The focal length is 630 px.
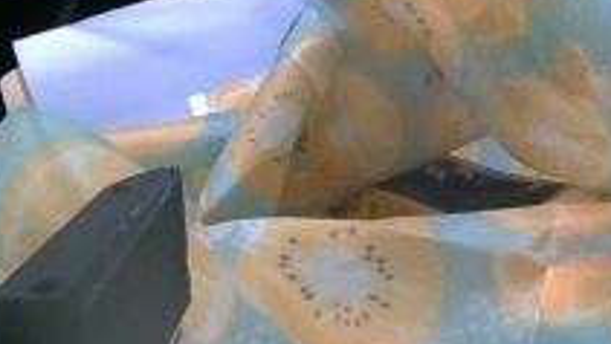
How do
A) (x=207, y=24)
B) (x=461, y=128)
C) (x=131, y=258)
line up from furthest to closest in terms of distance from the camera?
(x=207, y=24), (x=461, y=128), (x=131, y=258)

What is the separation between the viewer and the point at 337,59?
0.214m

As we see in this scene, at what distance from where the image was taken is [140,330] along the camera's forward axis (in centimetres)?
8.3

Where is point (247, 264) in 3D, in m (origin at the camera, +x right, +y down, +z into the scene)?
(-0.013, 0.021, 0.145)

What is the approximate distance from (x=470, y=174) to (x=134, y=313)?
194 mm

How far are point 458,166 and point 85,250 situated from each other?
0.201m

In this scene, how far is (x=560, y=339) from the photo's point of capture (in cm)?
11.9

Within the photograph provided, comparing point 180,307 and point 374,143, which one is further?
point 374,143

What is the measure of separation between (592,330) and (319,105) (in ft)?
0.399

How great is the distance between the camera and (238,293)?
13.7 centimetres

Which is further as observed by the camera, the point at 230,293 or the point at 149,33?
the point at 149,33

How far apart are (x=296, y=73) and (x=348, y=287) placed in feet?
0.285

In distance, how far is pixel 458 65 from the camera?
212 mm

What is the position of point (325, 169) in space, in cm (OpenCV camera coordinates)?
(0.8, -0.1, 23.2)

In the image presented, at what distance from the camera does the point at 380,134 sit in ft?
0.761

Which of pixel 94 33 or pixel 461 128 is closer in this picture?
pixel 461 128

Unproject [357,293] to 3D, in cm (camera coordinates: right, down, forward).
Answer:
(1.2, 2.7, 13.8)

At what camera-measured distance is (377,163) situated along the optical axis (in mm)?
239

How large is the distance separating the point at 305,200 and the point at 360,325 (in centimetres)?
10.4

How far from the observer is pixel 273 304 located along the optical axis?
136mm

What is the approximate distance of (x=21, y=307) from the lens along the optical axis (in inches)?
2.63

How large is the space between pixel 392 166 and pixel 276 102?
0.215 feet

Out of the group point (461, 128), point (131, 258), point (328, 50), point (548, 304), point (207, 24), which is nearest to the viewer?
point (131, 258)
